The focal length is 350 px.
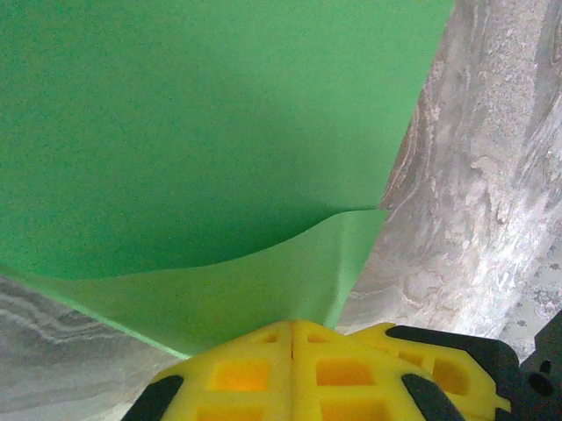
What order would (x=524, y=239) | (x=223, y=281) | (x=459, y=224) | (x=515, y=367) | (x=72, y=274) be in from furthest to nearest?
1. (x=524, y=239)
2. (x=459, y=224)
3. (x=515, y=367)
4. (x=223, y=281)
5. (x=72, y=274)

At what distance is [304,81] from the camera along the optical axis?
7.1cm

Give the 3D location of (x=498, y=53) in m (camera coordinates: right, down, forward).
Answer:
(0.081, -0.060, 0.130)

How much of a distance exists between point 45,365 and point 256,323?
1.81 inches

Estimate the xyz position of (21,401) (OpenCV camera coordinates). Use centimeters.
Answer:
(-4.8, 3.5, 6.2)

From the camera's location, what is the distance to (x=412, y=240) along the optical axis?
0.494 ft

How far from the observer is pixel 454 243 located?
19.3cm

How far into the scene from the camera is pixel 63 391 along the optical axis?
6.7 cm

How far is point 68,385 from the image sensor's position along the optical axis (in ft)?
0.220

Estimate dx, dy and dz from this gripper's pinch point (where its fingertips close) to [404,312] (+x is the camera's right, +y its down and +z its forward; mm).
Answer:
(63, 20, 93)

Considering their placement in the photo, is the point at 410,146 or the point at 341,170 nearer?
the point at 341,170

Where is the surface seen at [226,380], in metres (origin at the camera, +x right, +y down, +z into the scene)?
(-0.012, 0.035, 0.070)

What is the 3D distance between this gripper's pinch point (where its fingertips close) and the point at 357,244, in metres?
0.038

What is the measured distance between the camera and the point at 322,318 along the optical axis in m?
0.114

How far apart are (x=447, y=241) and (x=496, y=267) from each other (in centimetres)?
15.9

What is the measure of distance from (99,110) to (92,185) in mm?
12

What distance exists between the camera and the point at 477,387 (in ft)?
0.313

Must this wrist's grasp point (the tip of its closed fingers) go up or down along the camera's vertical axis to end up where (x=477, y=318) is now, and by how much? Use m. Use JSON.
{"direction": "down", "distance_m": 0.076}

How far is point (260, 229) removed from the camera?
0.080 metres

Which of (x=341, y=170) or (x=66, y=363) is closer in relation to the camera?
(x=66, y=363)

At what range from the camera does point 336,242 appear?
0.330 ft

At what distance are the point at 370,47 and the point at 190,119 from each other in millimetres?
48

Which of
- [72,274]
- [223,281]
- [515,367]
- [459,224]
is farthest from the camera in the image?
[459,224]

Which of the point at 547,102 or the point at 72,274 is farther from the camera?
the point at 547,102

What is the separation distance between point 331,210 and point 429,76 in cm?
5.3

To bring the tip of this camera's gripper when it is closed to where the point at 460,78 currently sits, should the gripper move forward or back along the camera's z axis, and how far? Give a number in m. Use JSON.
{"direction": "forward", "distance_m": 0.026}

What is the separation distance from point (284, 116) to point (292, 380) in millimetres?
51
